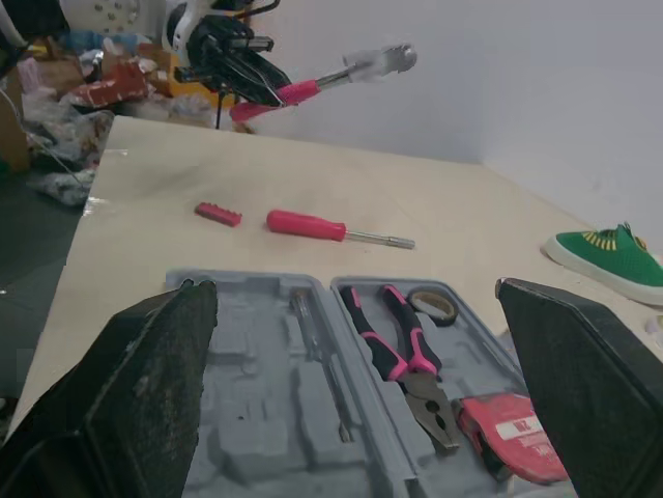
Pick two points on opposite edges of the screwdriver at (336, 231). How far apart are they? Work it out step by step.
Real span ≈ 17.2 cm
Endpoints: (267, 219), (414, 246)
Apparent span = sqrt((414 - 267)^2 + (246 - 219)^2) = 149 px
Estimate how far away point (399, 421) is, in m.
0.229
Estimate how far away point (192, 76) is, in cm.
37.9
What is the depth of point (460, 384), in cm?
27.3
